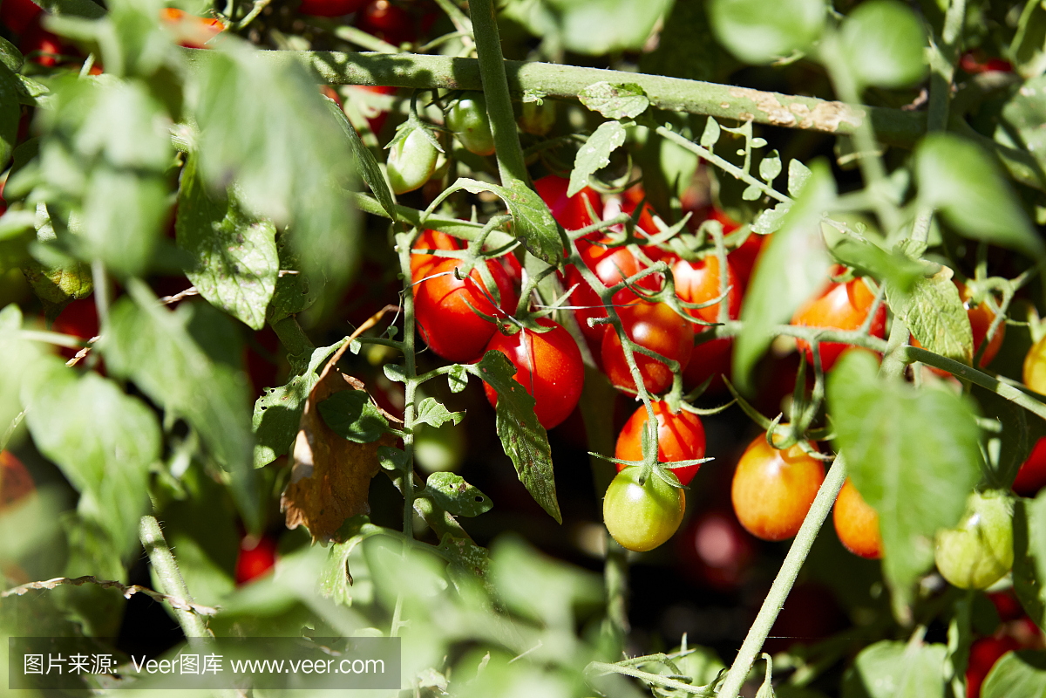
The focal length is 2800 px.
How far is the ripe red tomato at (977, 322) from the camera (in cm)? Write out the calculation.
Endpoints: (986, 303), (934, 373)
Real span: about 2.9 cm
Span in pixels = sqrt((986 - 934)^2 + (373 - 303)^2) = 87 px
Depth = focal length * real span / span in pixels = 2800 * 2.9 / 87 = 93.3 cm
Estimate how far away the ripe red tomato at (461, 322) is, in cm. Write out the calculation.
Endpoints: (459, 260), (459, 362)
Real span: about 3.2 cm
Span in pixels = 362 - 260 = 102 px
Depth = focal length * real span / span in pixels = 2800 * 3.2 / 102 = 87.8 cm
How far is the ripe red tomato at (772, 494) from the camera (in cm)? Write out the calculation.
Endpoints: (799, 444), (754, 535)
Real span: about 3.2 cm
Span in pixels = sqrt((799 - 754)^2 + (535 - 444)^2) = 102 px
Depth = focal length * real span / span in pixels = 2800 * 3.2 / 102 = 87.8 cm
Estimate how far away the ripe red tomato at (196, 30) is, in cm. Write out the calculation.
Endpoints: (160, 11), (224, 28)
Real span: about 2.2 cm
Span in pixels = sqrt((224 - 160)^2 + (28 - 11)^2) = 66 px
Depth = focal length * real span / span in pixels = 2800 * 2.2 / 66 = 93.3 cm
